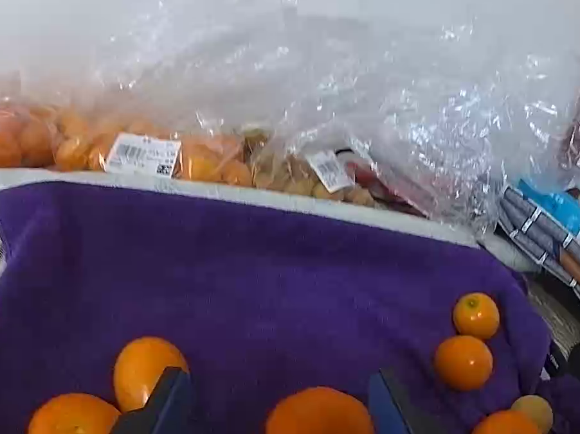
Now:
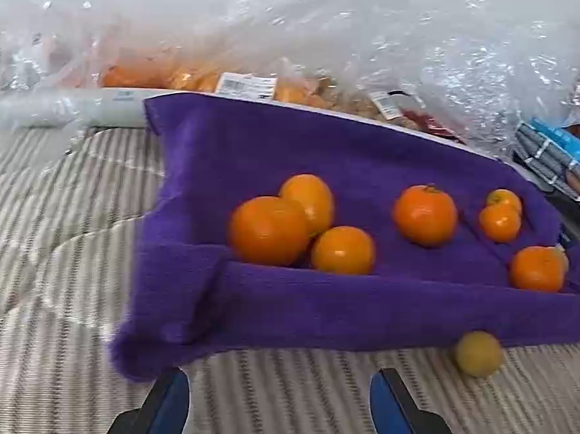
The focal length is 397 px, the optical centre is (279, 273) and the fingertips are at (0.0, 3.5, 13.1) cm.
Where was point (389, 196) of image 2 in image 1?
[308, 330]
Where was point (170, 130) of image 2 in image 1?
[9, 242]
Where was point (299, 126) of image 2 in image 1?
[188, 222]
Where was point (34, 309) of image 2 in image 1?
out of view
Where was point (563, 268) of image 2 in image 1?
[546, 433]
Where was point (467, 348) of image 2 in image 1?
out of view
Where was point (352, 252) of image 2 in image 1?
out of view
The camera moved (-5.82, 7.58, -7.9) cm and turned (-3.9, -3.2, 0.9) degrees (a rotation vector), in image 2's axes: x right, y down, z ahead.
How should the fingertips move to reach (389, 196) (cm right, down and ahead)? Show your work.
Same point in image 1: (308, 330)
Lens distortion: small
Without the rotation = (308, 330) rotated by (3.9, 3.2, -0.9) degrees = (331, 302)
Disparity in y = 302 - 196 = 106 px
Pixels from centre = 302 - 273 = 29 px
Depth = (focal length · move down - pixels from centre · move ahead) / disparity = (397 · 7.58 - 29 · (-7.9)) / 106 = (3009.26 - (-229.1)) / 106 = 3238.36 / 106 = 30.6 cm
Right of the camera ≈ 8.9 cm
Down from the camera ≈ -6.2 cm
From the fingertips = (right, down, depth) - fingertips = (8.9, -6.2, 30.6) - (0.0, 3.5, 13.1) = (8.9, -9.7, 17.5) cm
Would closing now pinch that exact spot? no
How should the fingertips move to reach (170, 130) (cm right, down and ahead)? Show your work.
Same point in image 1: (9, 242)
Lens distortion: too large to triangulate
Depth ≈ 26.5 cm
Right of the camera ≈ -7.9 cm
Down from the camera ≈ -10.3 cm
From the fingertips = (right, down, depth) - fingertips = (-7.9, -10.3, 26.5) - (0.0, 3.5, 13.1) = (-7.9, -13.8, 13.4) cm
Would closing now pinch that exact spot? no
